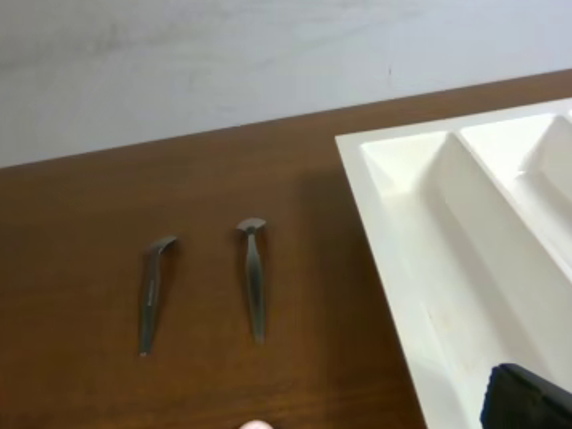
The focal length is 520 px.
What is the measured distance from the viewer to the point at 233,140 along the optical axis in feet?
1.913

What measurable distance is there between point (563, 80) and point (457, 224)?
294 millimetres

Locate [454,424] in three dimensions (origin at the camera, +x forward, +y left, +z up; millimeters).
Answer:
(204, -64, -80)

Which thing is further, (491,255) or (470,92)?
(470,92)

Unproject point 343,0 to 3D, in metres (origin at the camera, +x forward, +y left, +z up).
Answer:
(0.556, -0.060, 0.227)

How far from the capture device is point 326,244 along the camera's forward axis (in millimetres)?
400

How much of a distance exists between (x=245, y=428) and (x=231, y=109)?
41.5 cm

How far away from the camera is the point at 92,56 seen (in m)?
0.562

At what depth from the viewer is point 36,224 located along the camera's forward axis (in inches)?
19.10

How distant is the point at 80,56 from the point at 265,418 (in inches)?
17.97

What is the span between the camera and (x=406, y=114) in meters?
0.572

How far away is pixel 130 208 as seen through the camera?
48.7 centimetres

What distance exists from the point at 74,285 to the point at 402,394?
25.8cm

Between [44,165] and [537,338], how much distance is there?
54.0 cm

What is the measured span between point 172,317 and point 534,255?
22.7cm

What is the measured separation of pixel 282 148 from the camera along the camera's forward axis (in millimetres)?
545

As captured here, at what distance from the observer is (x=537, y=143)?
0.431 metres

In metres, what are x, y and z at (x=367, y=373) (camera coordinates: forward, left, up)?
(0.296, -0.045, -0.089)

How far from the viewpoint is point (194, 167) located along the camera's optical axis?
0.539m

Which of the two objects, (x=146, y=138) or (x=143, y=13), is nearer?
(x=143, y=13)

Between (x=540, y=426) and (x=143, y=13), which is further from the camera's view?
(x=143, y=13)

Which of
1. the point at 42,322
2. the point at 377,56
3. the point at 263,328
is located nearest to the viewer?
the point at 263,328

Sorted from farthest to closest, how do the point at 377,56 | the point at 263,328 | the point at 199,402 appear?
the point at 377,56
the point at 263,328
the point at 199,402
